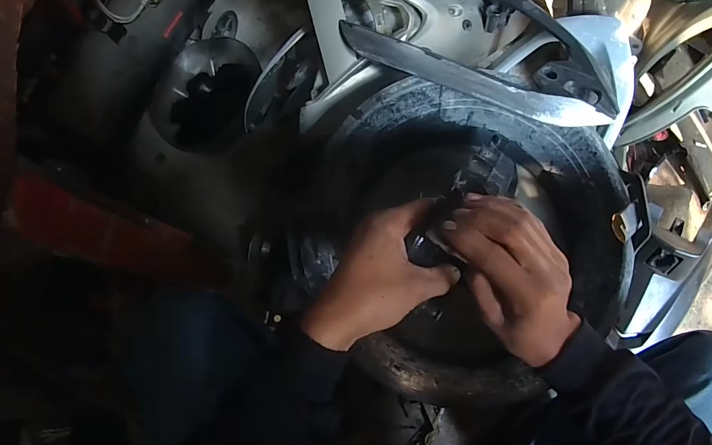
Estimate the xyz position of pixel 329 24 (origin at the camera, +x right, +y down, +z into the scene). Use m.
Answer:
(-0.045, -0.314, 0.593)

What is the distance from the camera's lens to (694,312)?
67.0 cm

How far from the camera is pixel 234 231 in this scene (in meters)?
0.762

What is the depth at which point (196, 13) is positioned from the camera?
2.426 ft

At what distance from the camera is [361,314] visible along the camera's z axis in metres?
0.272

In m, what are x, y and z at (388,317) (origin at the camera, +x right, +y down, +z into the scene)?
(0.022, 0.067, 0.280)

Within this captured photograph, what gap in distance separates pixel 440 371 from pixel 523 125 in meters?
0.398

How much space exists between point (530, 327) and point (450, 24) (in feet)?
1.933

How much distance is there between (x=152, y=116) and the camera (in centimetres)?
81.3

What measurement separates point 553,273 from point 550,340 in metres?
0.059

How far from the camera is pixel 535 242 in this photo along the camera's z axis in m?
0.252

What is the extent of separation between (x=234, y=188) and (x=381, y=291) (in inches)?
22.72

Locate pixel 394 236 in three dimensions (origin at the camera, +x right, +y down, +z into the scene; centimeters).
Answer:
(2.7, 1.0, 29.1)

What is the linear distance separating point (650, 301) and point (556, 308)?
0.542 m

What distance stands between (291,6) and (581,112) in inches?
29.10

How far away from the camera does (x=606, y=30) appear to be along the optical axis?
54.6 cm

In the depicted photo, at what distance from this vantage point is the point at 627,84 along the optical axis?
22.46 inches

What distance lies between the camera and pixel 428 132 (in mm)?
643
